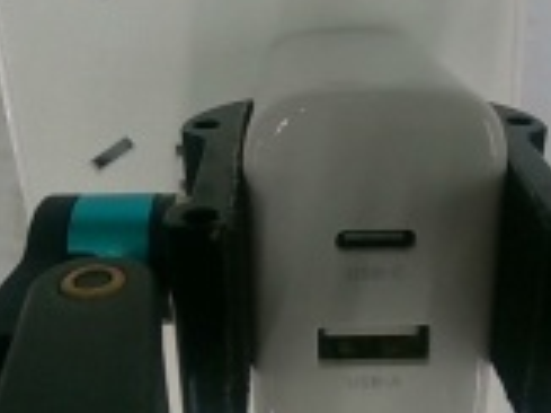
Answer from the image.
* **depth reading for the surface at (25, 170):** 4.9 inches
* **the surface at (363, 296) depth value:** 3.6 inches
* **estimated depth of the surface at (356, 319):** 3.7 inches
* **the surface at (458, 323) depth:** 3.7 inches
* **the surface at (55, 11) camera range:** 4.5 inches
